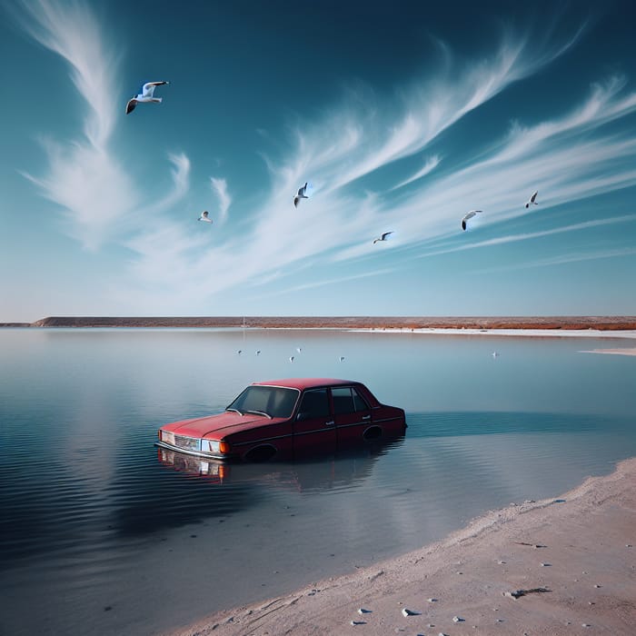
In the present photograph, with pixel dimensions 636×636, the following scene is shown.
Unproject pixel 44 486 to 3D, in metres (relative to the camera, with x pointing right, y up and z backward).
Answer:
(-4.40, -2.72, -8.79)

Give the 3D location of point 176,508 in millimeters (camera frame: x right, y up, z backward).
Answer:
(-1975, -2661, -7621)

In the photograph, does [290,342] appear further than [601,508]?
Yes

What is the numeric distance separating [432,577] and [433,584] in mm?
173

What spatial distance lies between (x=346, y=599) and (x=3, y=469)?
7.79 meters

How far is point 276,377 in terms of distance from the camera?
1008 inches

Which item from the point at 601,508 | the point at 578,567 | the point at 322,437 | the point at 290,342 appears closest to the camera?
the point at 578,567

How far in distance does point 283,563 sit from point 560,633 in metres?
2.76

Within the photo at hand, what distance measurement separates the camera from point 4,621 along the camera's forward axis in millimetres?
4664

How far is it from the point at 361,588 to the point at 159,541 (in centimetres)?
265

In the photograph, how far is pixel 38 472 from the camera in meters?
9.68

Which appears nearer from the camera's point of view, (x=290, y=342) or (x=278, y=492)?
(x=278, y=492)

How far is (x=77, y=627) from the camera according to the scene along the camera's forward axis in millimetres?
4539

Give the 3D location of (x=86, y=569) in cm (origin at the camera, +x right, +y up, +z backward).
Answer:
(-241, -262, -569)

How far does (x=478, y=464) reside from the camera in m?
10.2

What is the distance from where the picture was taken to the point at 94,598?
502cm

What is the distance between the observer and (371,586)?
5.11 meters

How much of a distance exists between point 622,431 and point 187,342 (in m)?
57.8

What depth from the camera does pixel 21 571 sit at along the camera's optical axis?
223 inches

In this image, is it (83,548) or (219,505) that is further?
(219,505)

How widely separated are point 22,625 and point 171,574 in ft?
4.52

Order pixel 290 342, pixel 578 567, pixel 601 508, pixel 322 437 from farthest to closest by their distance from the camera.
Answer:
1. pixel 290 342
2. pixel 322 437
3. pixel 601 508
4. pixel 578 567

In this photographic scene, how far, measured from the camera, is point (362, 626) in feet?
14.2
